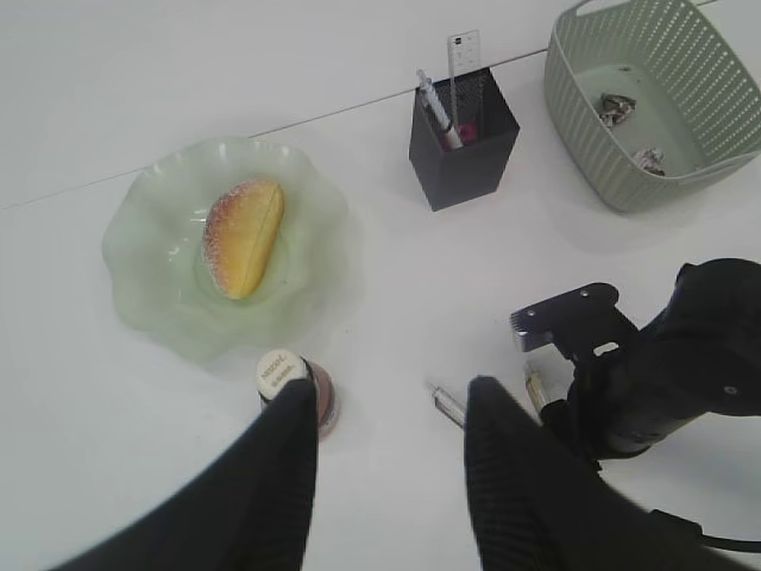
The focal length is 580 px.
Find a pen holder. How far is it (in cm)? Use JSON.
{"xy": [453, 175], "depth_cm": 53.6}
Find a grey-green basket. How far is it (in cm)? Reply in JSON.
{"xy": [656, 52], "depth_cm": 63.8}
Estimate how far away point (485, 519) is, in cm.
10.4
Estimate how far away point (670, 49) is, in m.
0.62
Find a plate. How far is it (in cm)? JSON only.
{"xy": [168, 297], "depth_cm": 53.7}
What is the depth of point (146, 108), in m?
0.65
